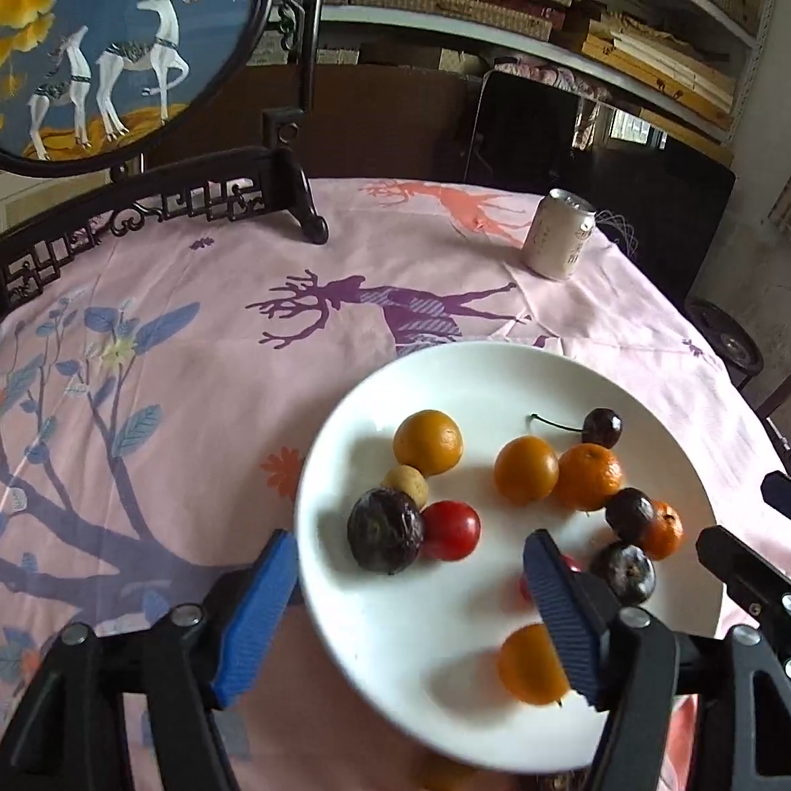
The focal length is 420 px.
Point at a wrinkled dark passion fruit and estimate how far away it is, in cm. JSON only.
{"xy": [384, 529], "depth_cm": 17.8}
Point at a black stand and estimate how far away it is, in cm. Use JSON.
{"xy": [139, 196], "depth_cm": 28.9}
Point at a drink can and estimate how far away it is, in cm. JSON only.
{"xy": [559, 234], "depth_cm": 37.2}
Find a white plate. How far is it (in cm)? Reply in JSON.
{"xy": [381, 646], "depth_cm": 16.6}
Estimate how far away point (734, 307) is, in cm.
113.3
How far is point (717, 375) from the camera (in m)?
0.354
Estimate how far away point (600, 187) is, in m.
0.971
